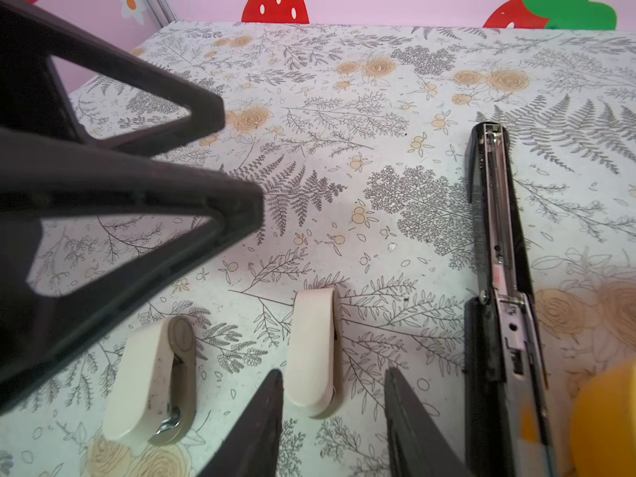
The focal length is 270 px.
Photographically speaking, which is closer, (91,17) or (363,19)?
(363,19)

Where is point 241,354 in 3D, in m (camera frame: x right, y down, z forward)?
(-0.051, 0.072, 0.183)

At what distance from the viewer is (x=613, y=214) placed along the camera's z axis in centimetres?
17.7

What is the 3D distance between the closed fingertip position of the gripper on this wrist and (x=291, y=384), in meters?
0.04

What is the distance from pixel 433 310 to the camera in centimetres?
17.0

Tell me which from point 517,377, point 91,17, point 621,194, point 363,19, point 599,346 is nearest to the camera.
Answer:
point 517,377

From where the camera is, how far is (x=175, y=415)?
0.17m

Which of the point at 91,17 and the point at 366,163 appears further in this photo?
the point at 91,17

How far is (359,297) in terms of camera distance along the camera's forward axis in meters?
0.18

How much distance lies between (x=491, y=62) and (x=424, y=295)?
28.6 cm

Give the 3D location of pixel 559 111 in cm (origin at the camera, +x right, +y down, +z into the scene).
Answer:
(22.7, -11.1, 23.5)

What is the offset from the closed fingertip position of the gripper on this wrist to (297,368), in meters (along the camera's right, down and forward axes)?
(-0.014, 0.012, 0.039)

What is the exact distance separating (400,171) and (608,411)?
0.19 meters

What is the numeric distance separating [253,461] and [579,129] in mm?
323

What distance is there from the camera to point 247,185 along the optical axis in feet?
0.26

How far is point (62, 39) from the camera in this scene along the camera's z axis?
0.320 ft

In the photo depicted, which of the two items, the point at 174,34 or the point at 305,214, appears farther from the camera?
the point at 174,34

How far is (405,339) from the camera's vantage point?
0.539 feet

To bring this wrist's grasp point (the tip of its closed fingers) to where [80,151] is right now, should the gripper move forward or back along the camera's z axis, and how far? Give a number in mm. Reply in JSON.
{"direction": "back", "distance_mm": 39}

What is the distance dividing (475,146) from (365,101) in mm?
144

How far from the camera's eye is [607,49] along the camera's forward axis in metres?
0.27

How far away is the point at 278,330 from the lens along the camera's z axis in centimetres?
18.6

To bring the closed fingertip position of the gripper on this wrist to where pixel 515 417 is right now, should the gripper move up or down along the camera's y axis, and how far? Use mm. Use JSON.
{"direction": "down", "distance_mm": 24}

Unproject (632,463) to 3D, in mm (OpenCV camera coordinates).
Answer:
(98, 65, 79)

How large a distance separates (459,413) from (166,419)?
0.533 ft

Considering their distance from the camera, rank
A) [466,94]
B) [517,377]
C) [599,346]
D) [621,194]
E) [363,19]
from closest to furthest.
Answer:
[517,377] < [599,346] < [621,194] < [466,94] < [363,19]

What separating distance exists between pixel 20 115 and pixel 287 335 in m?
0.16
